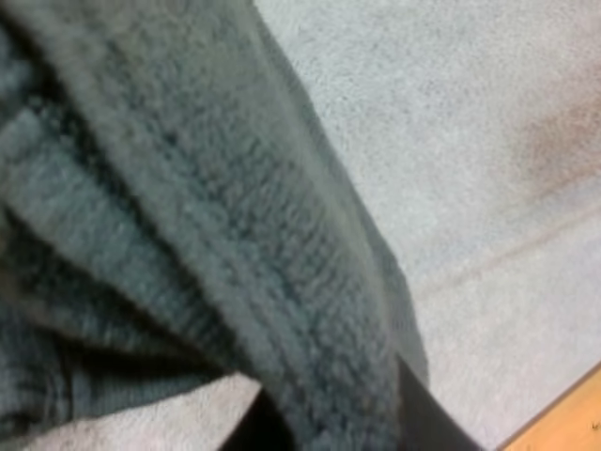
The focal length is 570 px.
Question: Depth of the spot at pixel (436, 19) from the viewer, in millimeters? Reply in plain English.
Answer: The camera is separated from the spot at pixel (436, 19) by 272 mm.

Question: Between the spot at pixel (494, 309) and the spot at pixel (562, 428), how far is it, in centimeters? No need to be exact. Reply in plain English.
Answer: As the crow flies, the spot at pixel (562, 428) to the spot at pixel (494, 309) is 14 cm.

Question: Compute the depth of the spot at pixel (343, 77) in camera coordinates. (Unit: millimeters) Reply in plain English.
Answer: The distance between the lens and the spot at pixel (343, 77) is 249 mm.

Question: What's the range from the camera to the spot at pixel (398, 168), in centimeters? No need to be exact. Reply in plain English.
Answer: The distance between the lens and the spot at pixel (398, 168) is 28 cm.

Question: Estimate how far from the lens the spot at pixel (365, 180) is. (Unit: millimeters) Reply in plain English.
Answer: In camera coordinates, the spot at pixel (365, 180) has a depth of 268 mm.

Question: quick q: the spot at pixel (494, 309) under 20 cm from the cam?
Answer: No

